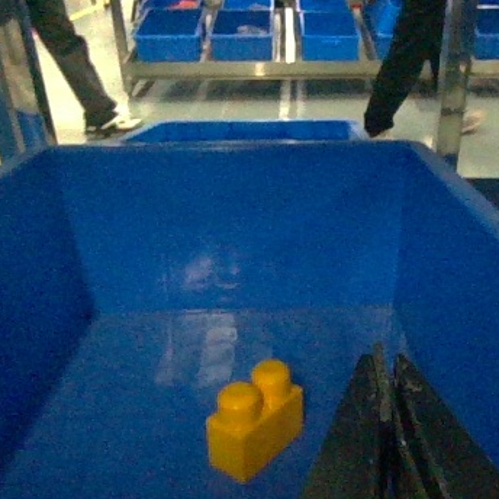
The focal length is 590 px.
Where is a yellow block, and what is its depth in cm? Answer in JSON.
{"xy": [256, 418], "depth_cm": 37.2}
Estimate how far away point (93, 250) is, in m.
0.549
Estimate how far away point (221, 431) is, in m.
0.368
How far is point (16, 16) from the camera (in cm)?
79.3
